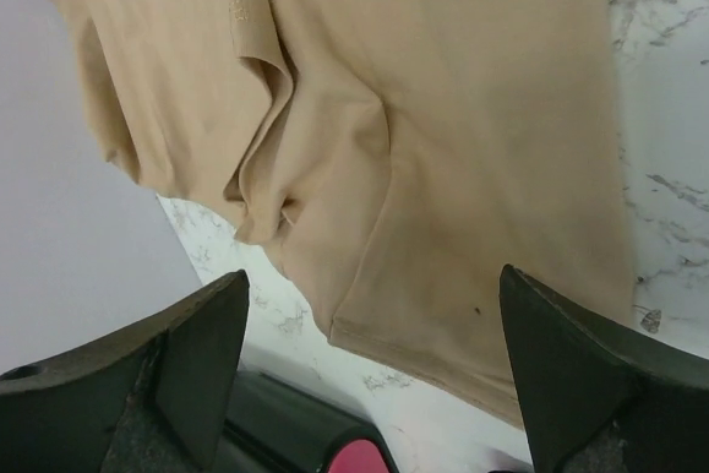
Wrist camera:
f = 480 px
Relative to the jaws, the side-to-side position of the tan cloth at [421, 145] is 0.019 m to the right.
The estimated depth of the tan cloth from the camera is 0.184 m.
